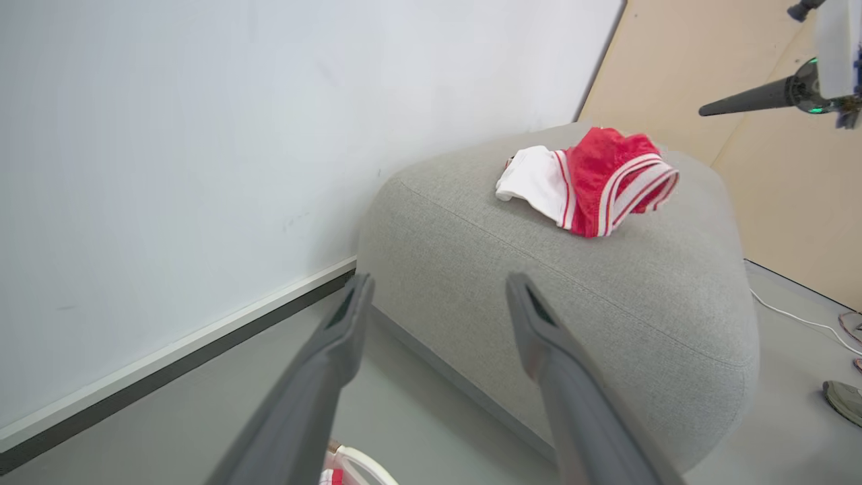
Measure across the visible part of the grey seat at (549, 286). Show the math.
Physical span ~ 55.7 cm
Endpoints: (358, 260), (754, 314)
Apparent span = sqrt((754 - 358)**2 + (314 - 260)**2) = 400 px
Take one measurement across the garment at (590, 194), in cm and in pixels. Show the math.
Physical span ~ 12.4 cm
Endpoints: (575, 146), (603, 236)
Apparent span = sqrt((603 - 575)**2 + (236 - 146)**2) = 94 px
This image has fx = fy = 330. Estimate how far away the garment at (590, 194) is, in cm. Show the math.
Distance = focal length * physical span / apparent span = 330 * 12.4 / 94 = 43.5 cm
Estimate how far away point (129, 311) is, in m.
0.406
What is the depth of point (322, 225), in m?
0.613
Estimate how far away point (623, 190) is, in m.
0.382
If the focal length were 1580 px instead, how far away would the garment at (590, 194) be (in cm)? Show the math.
Distance = focal length * physical span / apparent span = 1580 * 12.4 / 94 = 208.4 cm
